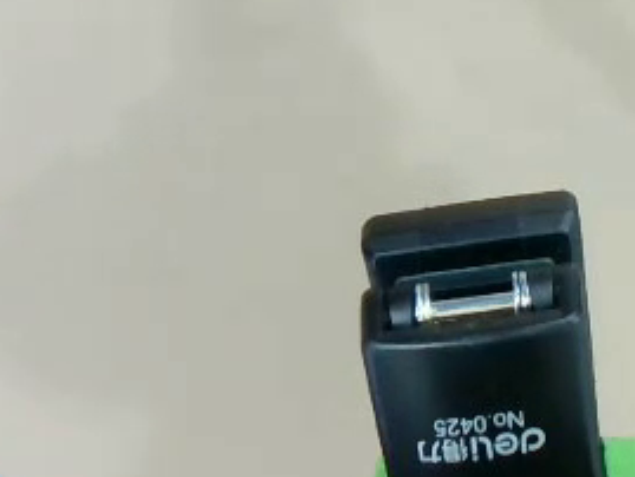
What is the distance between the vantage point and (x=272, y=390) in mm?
378

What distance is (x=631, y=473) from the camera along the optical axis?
0.435ft

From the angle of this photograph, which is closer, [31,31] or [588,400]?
[588,400]

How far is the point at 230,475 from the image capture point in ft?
1.28

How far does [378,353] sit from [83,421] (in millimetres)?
308

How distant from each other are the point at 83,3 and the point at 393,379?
0.27m

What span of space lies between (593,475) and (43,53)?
297mm

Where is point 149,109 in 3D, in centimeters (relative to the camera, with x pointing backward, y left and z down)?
(-34.5, 6.9, -5.2)

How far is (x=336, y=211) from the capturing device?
35.6cm

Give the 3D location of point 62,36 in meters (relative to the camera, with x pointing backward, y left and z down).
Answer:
(-0.337, 0.106, -0.082)

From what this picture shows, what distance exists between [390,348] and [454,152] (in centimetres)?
25.2

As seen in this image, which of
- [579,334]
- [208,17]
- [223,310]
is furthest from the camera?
[223,310]

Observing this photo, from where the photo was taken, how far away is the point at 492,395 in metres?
0.11

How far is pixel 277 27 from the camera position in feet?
1.10

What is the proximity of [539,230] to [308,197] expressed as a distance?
246 mm

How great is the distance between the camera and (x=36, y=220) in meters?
0.36

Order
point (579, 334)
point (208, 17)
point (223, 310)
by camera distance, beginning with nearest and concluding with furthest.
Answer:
point (579, 334) → point (208, 17) → point (223, 310)

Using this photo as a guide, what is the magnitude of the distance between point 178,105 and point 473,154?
123 millimetres

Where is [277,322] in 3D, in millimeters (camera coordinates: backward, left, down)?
(-370, 18, 36)

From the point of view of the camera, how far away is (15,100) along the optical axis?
13.53 inches

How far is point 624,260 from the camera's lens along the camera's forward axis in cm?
36.2

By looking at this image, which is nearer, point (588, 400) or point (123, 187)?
point (588, 400)

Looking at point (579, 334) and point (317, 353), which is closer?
point (579, 334)
